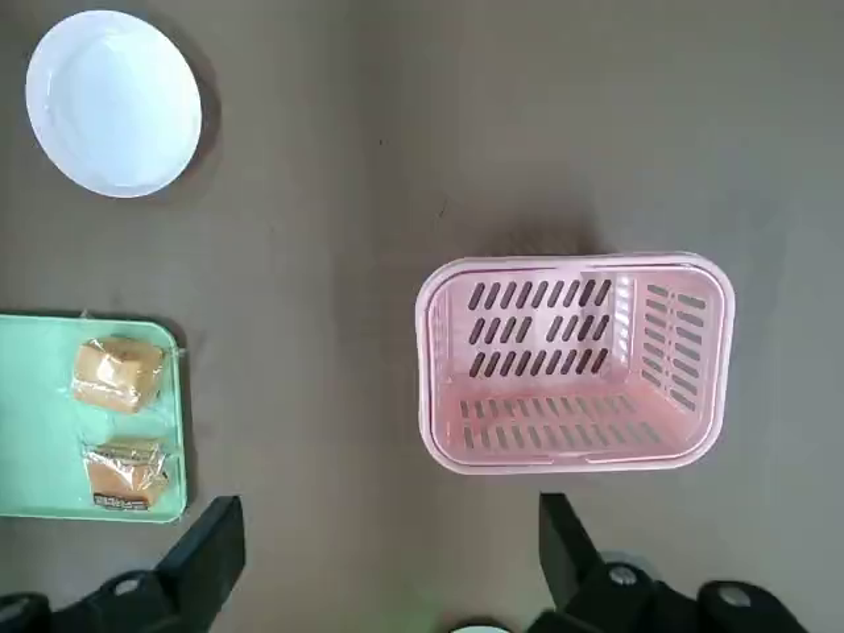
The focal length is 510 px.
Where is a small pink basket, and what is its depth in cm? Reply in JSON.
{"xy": [563, 363], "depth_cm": 60.7}
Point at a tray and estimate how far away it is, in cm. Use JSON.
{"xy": [45, 425], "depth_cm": 63.3}
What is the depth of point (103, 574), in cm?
68.3
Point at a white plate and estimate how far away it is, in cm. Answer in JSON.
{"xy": [112, 92], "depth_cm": 54.3}
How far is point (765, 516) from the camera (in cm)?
64.8
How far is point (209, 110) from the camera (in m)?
0.549
